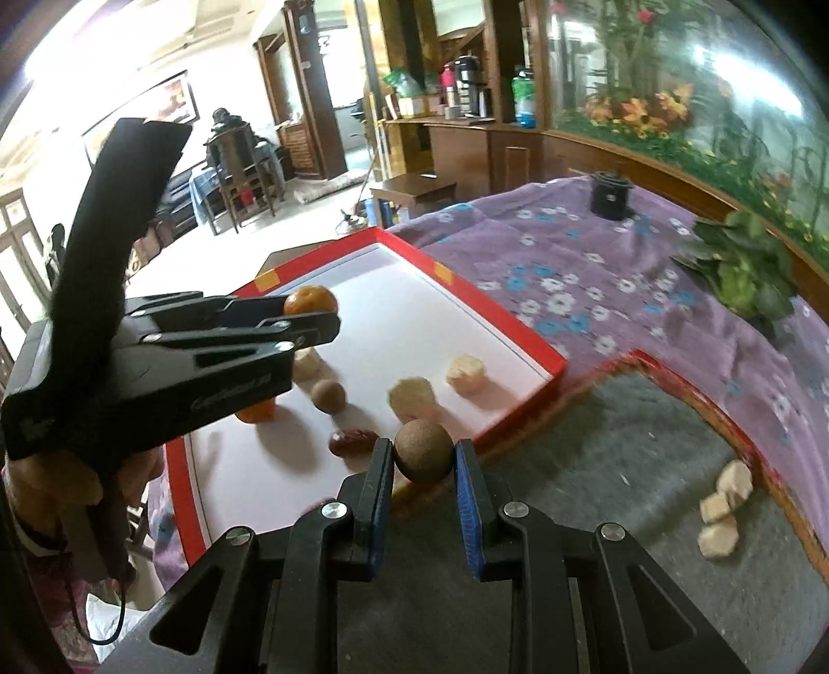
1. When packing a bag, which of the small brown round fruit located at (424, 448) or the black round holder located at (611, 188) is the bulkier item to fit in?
The black round holder.
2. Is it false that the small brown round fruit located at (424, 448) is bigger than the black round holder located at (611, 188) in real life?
Yes.
